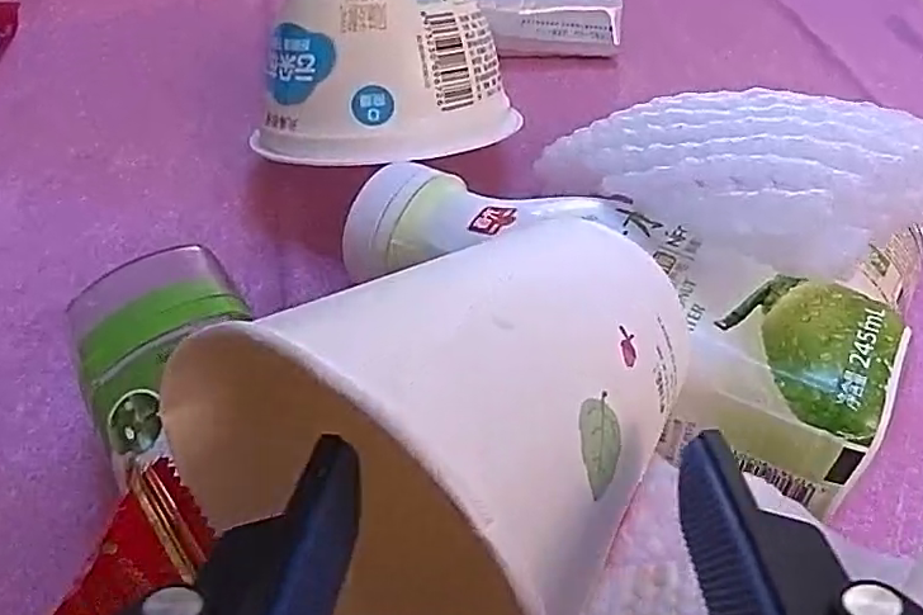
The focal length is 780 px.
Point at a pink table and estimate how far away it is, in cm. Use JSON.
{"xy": [771, 3], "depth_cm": 38.8}
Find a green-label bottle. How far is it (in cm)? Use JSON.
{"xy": [819, 356], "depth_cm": 16.0}
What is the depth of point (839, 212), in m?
0.174
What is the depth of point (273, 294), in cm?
23.4
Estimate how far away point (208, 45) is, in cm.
32.9
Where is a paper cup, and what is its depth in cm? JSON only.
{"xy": [440, 445], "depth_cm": 9.3}
